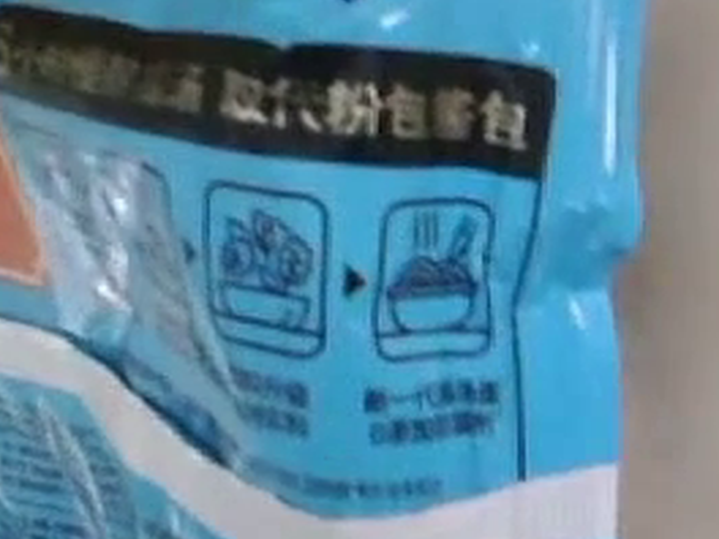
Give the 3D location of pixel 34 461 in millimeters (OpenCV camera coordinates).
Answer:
(-52, 31, 226)

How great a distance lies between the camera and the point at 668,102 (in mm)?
167

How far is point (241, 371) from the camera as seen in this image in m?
0.152

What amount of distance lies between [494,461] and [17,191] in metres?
0.080

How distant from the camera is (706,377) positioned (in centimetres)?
16.3

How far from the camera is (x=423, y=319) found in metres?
0.148

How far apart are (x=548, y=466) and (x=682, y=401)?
23 mm

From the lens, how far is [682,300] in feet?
0.545

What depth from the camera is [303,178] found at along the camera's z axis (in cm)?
14.3

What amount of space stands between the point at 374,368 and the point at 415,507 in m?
0.017

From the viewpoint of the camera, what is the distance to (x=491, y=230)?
14.7 centimetres

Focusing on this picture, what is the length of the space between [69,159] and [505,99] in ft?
0.191

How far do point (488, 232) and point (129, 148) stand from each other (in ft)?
0.138

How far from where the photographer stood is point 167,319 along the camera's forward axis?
0.167 meters

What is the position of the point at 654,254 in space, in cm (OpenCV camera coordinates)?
(3.8, -0.2, 17.0)

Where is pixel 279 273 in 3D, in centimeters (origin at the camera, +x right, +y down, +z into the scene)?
(-0.8, 0.0, 14.6)

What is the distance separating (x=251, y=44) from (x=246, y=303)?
0.090 feet

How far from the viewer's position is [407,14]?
14.1 centimetres
